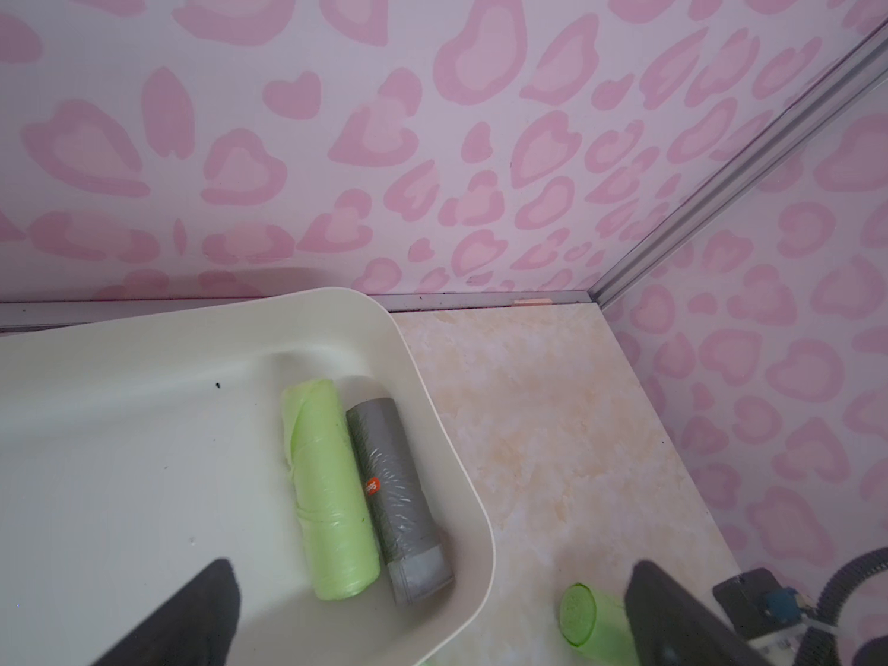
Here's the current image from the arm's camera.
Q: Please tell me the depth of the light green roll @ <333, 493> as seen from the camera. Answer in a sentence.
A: From the lens, the light green roll @ <333, 493> is about 0.283 metres away.
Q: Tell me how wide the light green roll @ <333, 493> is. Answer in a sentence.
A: The span of the light green roll @ <333, 493> from edge to edge is 0.047 metres.
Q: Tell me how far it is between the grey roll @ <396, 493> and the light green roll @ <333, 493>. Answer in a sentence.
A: The light green roll @ <333, 493> lies at a distance from the grey roll @ <396, 493> of about 0.050 metres.
